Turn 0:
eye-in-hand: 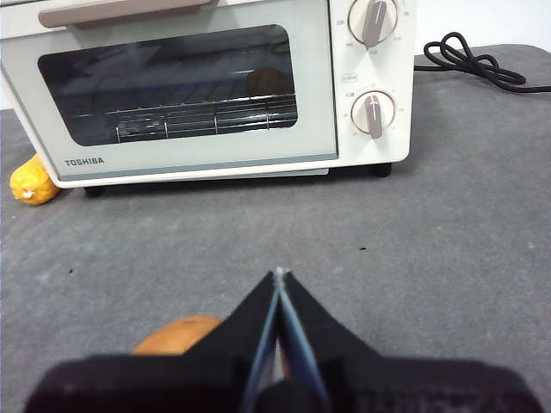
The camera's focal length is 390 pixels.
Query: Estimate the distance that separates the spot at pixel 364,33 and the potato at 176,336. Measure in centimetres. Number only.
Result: 25.3
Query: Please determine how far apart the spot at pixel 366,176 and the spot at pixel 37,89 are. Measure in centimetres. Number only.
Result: 31.7
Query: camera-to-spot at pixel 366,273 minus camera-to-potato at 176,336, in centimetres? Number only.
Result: 13.5
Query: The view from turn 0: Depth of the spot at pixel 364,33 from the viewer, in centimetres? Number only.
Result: 29.5
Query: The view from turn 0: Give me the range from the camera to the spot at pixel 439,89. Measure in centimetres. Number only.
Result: 56.7
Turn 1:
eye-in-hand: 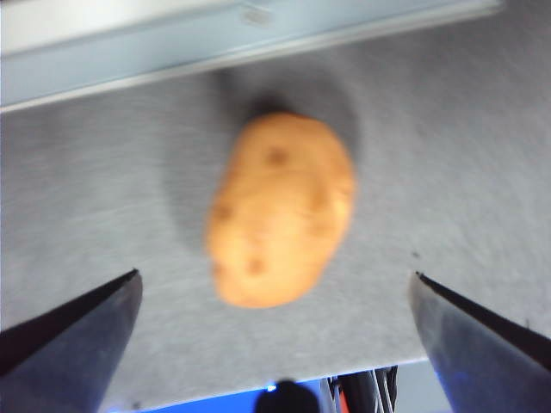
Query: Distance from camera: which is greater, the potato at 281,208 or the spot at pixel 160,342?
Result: spot at pixel 160,342
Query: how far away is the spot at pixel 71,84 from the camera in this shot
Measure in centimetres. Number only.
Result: 20.7
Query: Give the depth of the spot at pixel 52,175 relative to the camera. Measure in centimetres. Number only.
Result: 22.2
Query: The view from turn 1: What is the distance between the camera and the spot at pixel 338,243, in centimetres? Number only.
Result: 22.1
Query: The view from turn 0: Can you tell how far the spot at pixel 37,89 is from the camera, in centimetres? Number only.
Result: 34.7
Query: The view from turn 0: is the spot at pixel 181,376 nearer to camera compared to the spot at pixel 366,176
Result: Yes
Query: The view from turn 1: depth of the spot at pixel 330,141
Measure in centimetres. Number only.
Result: 17.8
